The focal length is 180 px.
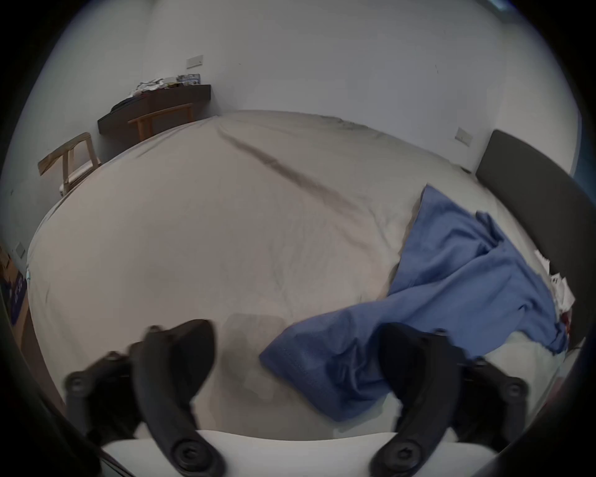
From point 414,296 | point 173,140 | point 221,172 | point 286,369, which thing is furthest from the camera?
point 173,140

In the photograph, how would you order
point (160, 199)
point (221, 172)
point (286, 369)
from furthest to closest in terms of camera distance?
point (221, 172)
point (160, 199)
point (286, 369)

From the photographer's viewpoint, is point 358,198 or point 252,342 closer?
point 252,342

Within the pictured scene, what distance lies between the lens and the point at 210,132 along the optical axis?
0.492m

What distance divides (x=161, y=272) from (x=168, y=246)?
32 millimetres

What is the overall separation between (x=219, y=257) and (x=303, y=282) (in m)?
0.079

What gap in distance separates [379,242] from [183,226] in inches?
8.77

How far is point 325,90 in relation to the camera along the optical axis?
2.947ft

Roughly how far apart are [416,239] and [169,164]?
46.2 centimetres

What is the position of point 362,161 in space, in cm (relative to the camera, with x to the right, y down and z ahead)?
(15.8, -19.3, 39.1)

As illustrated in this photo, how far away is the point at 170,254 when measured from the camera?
14.5 cm

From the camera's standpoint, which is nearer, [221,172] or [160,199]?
[160,199]

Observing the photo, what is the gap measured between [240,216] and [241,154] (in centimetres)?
20.9

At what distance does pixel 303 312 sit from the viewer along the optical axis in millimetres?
126

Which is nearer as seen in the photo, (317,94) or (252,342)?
(252,342)

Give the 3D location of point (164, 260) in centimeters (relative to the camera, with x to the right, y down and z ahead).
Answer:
(-13.0, 2.0, 14.0)

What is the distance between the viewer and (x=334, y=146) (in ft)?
1.503

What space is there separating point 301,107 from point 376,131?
1.774 ft

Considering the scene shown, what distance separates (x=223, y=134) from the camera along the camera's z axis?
17.99 inches

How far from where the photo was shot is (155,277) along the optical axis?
0.125m

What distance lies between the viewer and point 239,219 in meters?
0.191

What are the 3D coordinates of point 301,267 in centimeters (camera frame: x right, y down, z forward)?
(0.2, 2.5, 15.5)

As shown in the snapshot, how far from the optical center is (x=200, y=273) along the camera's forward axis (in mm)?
138
